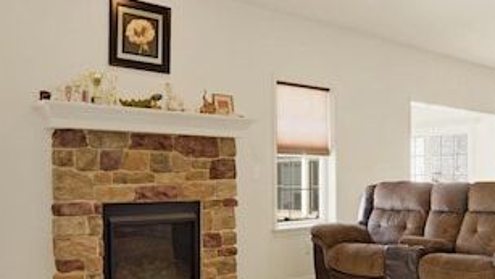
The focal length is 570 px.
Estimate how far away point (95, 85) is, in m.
4.320
